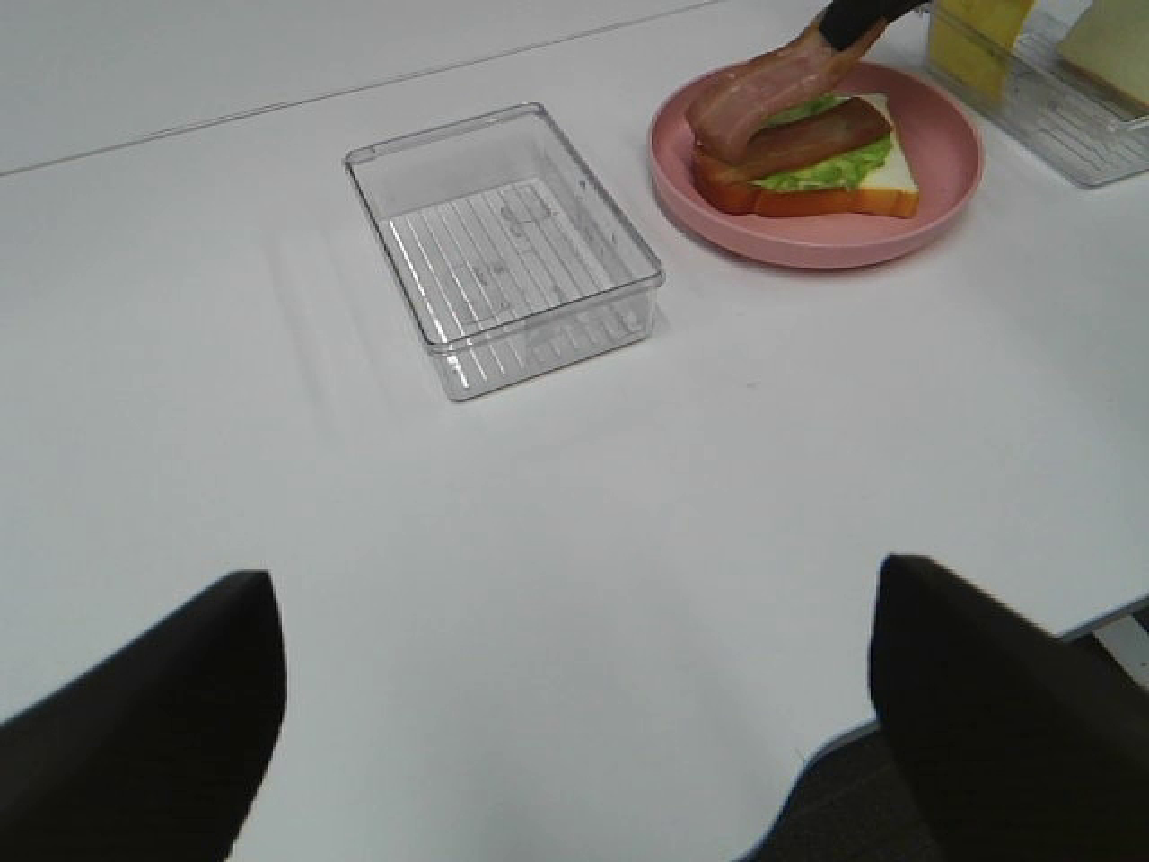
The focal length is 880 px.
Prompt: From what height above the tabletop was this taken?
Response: The lens's height over the tabletop is 35.9 centimeters.

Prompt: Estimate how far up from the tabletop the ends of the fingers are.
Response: To bring its tips level with the tabletop, the hand must descend 24.7 centimeters.

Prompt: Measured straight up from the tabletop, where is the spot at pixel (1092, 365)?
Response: The spot at pixel (1092, 365) is 0.0 centimeters above the tabletop.

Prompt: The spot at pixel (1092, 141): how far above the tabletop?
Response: Relative to the tabletop, the height of the spot at pixel (1092, 141) is 3.3 centimeters.

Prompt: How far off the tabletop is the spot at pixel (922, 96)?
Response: Relative to the tabletop, the height of the spot at pixel (922, 96) is 3.1 centimeters.

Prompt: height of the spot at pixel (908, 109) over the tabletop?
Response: Measured up from the tabletop, the spot at pixel (908, 109) is at 2.2 centimeters.

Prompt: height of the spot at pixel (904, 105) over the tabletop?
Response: The spot at pixel (904, 105) is 2.3 centimeters above the tabletop.

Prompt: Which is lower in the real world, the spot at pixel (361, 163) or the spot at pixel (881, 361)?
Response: Of the spot at pixel (361, 163) and the spot at pixel (881, 361), the spot at pixel (881, 361) is lower.

